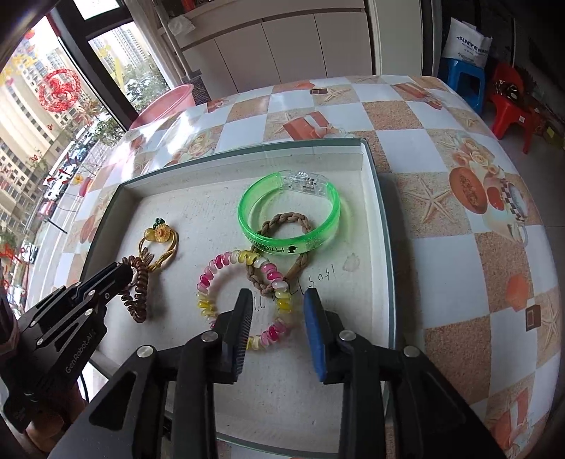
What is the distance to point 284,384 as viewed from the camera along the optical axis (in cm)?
11.5

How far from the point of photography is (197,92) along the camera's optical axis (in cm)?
101.2

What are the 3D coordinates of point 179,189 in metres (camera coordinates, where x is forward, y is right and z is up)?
(0.227, -0.111, 0.060)

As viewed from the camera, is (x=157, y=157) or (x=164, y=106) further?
(x=164, y=106)

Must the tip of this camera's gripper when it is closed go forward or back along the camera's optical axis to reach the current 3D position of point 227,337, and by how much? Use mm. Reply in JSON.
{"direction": "back", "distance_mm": 51}

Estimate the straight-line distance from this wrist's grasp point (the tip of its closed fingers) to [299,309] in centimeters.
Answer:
1.7

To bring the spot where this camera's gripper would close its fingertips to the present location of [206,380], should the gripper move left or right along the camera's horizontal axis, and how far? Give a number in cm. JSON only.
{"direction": "left", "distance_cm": 2.3}

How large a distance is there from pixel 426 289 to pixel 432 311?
1.6 cm

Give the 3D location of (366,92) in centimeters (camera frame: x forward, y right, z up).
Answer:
(23.5, 12.7, 21.0)

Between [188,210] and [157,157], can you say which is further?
[157,157]

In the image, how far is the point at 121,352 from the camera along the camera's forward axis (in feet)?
0.500

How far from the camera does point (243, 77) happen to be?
3.494 ft

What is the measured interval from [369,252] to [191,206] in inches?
6.68

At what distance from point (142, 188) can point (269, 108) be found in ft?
0.662

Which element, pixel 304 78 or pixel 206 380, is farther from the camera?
pixel 304 78

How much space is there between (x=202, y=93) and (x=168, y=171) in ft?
3.930

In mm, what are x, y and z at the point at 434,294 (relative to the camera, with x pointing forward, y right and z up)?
(117, 108, -36)

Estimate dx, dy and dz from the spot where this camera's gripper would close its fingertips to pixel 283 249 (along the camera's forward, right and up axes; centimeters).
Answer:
(1.0, 0.3, 3.2)

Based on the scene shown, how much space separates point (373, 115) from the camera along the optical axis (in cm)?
20.9

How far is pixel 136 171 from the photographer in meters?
0.293

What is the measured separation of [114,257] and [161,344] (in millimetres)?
139

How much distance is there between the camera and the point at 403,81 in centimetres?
24.1

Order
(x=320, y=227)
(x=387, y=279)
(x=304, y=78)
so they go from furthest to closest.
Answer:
(x=304, y=78) > (x=320, y=227) > (x=387, y=279)

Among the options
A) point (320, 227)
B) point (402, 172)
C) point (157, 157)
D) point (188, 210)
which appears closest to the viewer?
point (320, 227)

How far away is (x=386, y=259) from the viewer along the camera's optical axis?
10.8 centimetres

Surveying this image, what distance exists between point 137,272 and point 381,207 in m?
0.205

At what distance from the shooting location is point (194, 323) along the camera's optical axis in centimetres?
14.8
